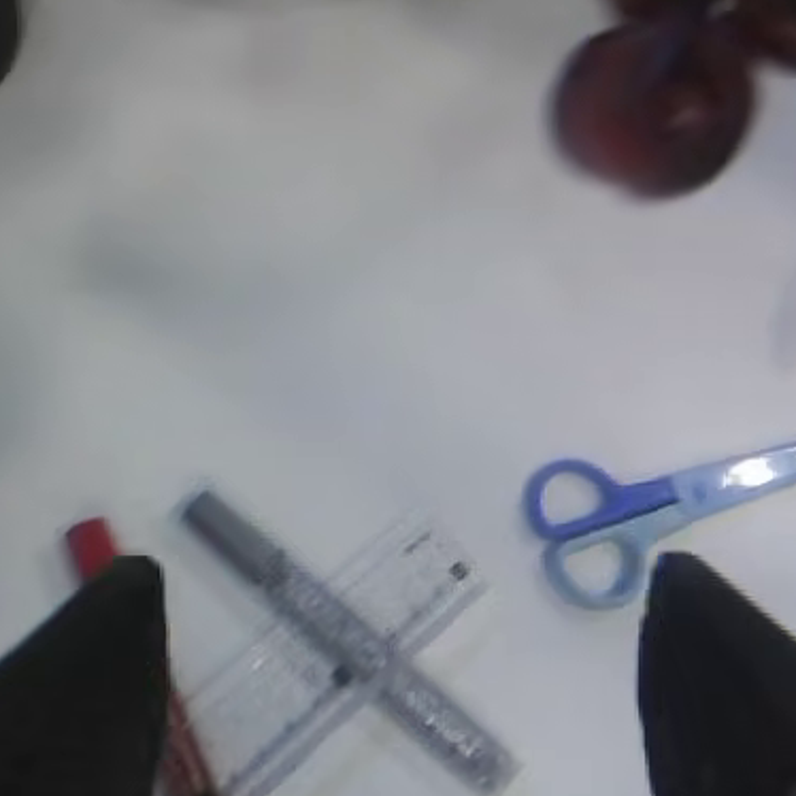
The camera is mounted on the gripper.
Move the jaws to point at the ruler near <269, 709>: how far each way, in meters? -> left: 0.038 meters, down: 0.137 meters
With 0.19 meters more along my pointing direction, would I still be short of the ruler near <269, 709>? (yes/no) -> no
